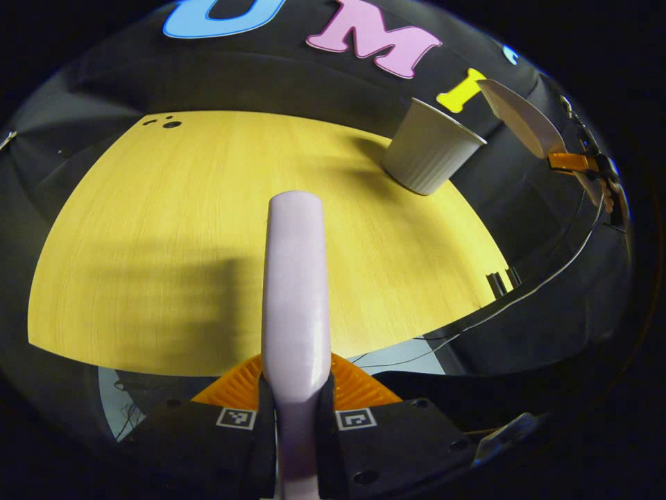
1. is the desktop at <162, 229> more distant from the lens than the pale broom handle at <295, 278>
Yes
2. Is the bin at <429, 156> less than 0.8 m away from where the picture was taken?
Yes
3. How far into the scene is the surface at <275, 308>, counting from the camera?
112 mm
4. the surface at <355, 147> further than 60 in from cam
No
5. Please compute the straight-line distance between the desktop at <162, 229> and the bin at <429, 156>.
556 mm
